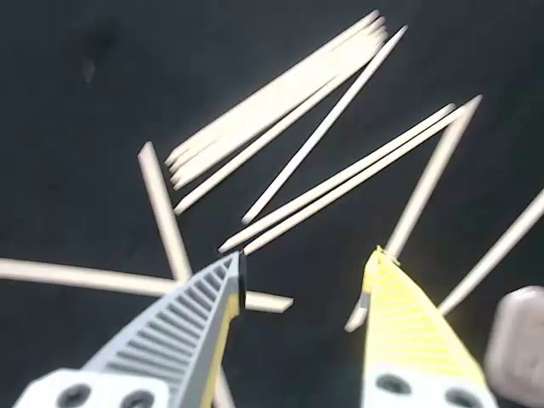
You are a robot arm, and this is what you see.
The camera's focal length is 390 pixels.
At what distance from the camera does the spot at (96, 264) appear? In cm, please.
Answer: 25.6
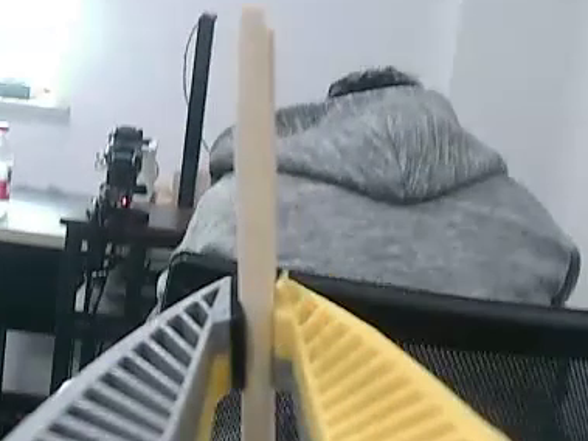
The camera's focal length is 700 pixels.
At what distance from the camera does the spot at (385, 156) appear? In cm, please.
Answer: 76.1
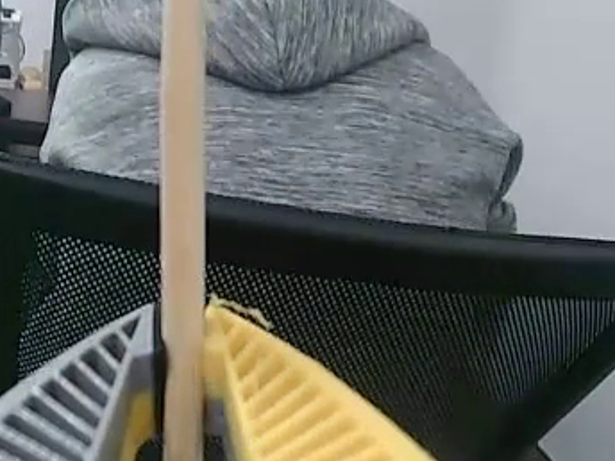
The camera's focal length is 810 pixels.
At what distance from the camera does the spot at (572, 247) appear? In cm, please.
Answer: 51.1
